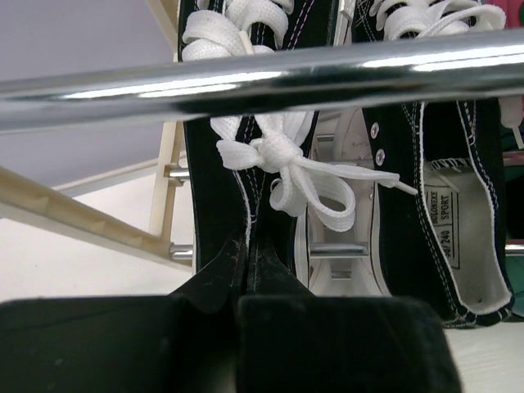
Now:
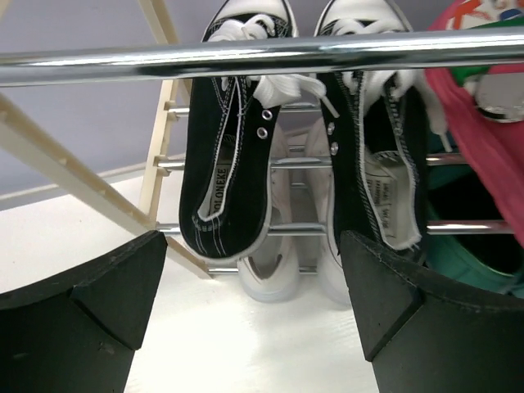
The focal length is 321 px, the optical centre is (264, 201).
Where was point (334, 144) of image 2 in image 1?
[380, 152]
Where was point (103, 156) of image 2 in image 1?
[118, 152]
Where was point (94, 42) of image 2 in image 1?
[93, 31]
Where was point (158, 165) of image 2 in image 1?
[169, 175]
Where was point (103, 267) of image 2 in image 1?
on the gripper
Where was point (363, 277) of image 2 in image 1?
on the gripper
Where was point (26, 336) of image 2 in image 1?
on the gripper
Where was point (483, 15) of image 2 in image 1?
out of view
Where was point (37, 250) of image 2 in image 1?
[58, 252]
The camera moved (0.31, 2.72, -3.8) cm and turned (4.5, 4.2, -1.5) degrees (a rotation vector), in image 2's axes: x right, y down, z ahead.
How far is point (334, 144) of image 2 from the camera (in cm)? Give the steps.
In image 1: (380, 152)
Lens distortion: small
With the camera's turn undone = (380, 152) rotated by (-4.5, -4.2, 1.5) degrees = (354, 181)
Shift in y = 181 - 144 = 37 px
Pixels from centre = 181 - 201 = -20 px
Depth = (focal length * move down - pixels from centre * move ahead) / shift = (321 * 2.72 - (-20) * (-3.8)) / 37 = (873.12 - 76) / 37 = 797.12 / 37 = 21.5 cm
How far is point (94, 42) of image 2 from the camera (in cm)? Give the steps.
In image 1: (93, 31)
Lens distortion: small
With the camera's turn undone = (93, 31) rotated by (-4.5, -4.2, 1.5) degrees = (73, 51)
Shift in x = 73 - 94 = -21 px
Pixels from centre = 73 - 264 = -191 px
Depth = (focal length * move right - pixels from centre * move ahead) / shift = (321 * 0.31 - (-191) * (-3.8)) / (-21) = (99.51 - 725.8) / (-21) = -626.29 / (-21) = 29.8 cm
